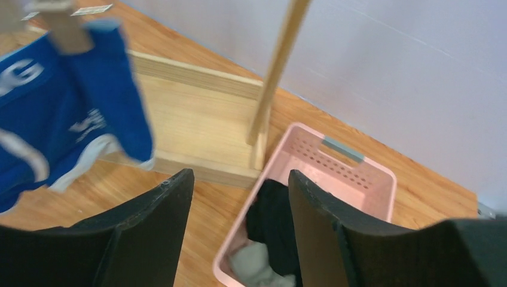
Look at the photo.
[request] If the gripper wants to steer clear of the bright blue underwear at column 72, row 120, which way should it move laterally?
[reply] Right
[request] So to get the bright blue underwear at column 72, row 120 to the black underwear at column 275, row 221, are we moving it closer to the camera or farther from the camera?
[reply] Farther
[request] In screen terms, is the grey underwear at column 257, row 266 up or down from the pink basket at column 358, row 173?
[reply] Down
